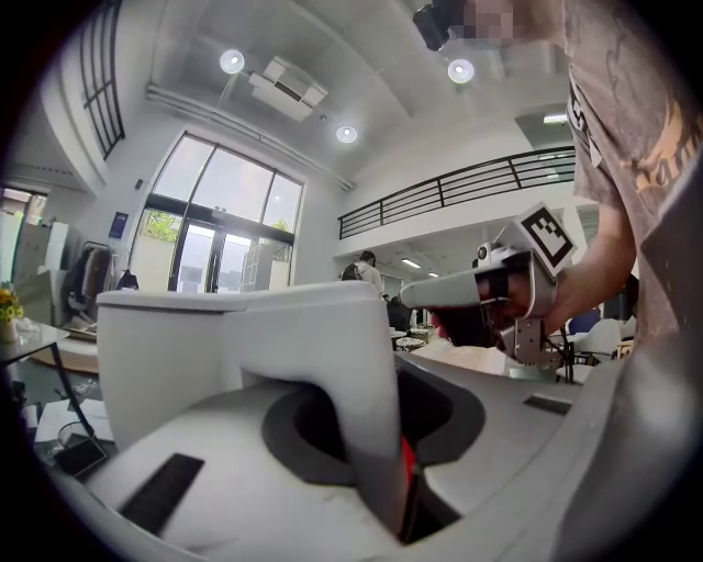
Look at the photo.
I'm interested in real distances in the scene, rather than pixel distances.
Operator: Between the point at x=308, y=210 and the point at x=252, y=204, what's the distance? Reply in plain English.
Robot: roughly 127 cm
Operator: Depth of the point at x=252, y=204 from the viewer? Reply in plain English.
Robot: Its depth is about 295 cm.
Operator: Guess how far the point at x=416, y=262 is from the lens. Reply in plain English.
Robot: It's roughly 480 cm from the lens.
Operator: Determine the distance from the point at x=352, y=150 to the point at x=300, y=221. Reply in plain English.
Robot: 246 cm
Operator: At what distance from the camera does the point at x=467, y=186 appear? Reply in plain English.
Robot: 243 cm, roughly.
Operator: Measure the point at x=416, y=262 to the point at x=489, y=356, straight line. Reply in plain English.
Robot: Around 427 cm.
